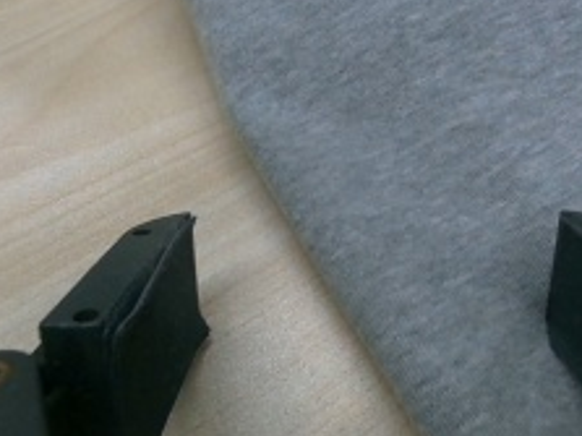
Report the depth value at point (450, 421). A rough figure will do.
Approximately 82 mm.
Would you say point (27, 32) or point (160, 246) is farther from the camera?
Point (27, 32).
What's the z-distance of point (61, 293) from the camera? A rough figure will do.
Approximately 111 mm.
Is point (147, 306) out past 170 mm from the camera? Answer yes or no.
No.
Quick one: depth of point (223, 283)? A rough figure will do.
Approximately 111 mm.
Estimate the distance between the camera and point (408, 392). A rough figure will do.
Approximately 87 mm.
Distance of point (61, 293) relative to point (223, 283)? A rough figure will do.
Approximately 31 mm.
need distance point (408, 392) to point (27, 32)
A rough figure will do.
Approximately 129 mm.
